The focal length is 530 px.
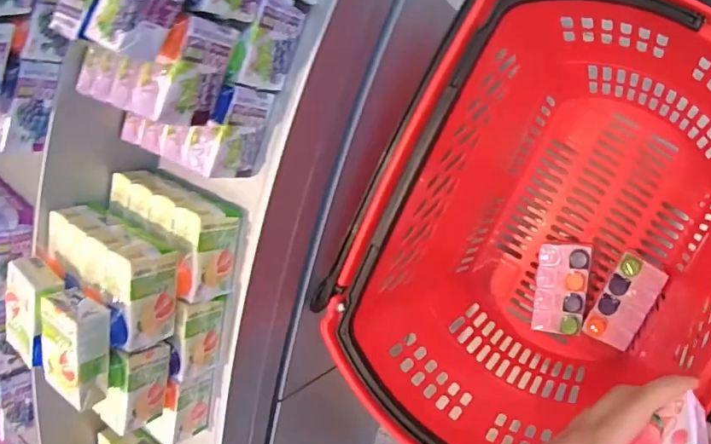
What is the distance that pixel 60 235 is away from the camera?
0.398 m

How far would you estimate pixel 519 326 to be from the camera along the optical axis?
2.468 feet

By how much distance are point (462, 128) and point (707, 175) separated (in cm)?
40.7

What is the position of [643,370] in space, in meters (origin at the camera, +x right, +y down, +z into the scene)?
(0.372, 0.190, 0.593)

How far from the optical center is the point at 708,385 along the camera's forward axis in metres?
0.357

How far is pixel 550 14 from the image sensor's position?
46.6 cm

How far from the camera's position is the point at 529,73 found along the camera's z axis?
0.551 meters

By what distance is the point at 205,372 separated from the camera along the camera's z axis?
45.6 cm

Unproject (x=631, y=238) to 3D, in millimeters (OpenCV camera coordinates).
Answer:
(397, 16, 693)

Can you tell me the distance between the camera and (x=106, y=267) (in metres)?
0.366

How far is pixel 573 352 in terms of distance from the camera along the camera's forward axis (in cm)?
72.2

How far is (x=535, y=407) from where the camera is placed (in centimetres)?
59.3

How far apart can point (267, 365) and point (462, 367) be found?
24.9 cm

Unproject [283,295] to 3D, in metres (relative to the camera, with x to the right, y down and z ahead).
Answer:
(-0.069, 0.066, 0.487)
